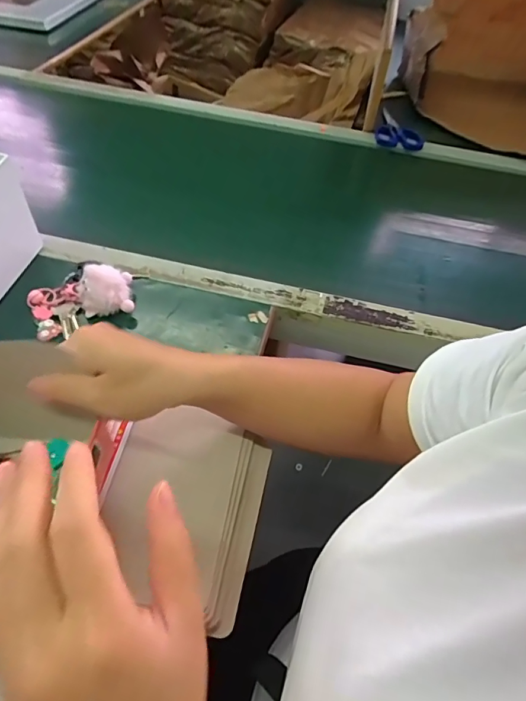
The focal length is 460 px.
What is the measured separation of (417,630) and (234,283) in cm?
41.8

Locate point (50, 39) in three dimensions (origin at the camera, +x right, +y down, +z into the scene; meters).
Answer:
(-0.504, -0.738, 1.083)

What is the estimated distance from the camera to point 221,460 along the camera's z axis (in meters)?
0.387

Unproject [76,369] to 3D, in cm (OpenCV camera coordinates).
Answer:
(-12.8, 1.3, 31.3)

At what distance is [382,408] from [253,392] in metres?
0.111

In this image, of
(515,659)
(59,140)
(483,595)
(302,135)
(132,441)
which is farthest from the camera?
(59,140)

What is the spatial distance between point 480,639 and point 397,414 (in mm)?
206

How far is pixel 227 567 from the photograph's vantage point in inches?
13.41

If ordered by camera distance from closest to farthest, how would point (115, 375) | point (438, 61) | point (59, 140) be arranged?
point (115, 375), point (438, 61), point (59, 140)

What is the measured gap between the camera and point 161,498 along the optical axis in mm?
213

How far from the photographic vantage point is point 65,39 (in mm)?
1100

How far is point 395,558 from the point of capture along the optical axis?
228 millimetres

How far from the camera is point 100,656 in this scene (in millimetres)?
160

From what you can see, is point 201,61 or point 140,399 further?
point 201,61

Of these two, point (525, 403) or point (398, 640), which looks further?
point (525, 403)

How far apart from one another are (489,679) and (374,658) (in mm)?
48

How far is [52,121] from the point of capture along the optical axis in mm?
1006

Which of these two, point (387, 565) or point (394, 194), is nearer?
point (387, 565)

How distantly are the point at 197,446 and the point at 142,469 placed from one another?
0.174ft

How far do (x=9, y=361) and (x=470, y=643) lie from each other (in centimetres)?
31.1

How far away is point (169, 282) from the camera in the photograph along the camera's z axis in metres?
0.541

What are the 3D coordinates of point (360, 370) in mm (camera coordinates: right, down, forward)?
(86, 18, 405)

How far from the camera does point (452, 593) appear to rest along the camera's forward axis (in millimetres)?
198
